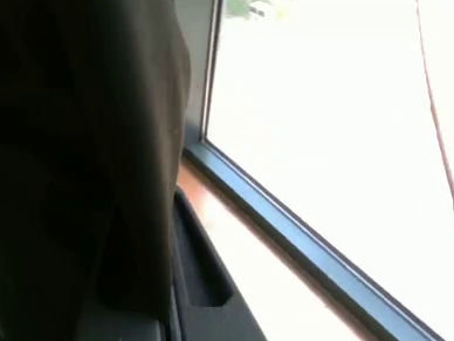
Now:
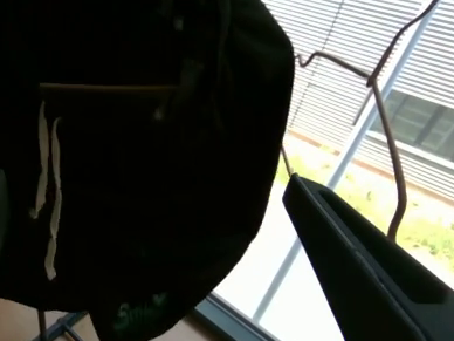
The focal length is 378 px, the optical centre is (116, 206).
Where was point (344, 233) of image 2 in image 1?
on the gripper
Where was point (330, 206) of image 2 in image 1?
on the gripper
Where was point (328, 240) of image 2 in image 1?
on the gripper
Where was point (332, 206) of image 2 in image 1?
on the gripper
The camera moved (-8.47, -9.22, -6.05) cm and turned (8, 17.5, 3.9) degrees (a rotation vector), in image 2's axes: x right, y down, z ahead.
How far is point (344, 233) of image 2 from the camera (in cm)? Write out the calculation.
In image 1: it moves with the camera, so can't triangulate
Estimated depth: about 9.7 cm
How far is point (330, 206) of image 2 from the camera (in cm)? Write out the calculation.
In image 1: it moves with the camera, so can't triangulate
Estimated depth: about 10.8 cm
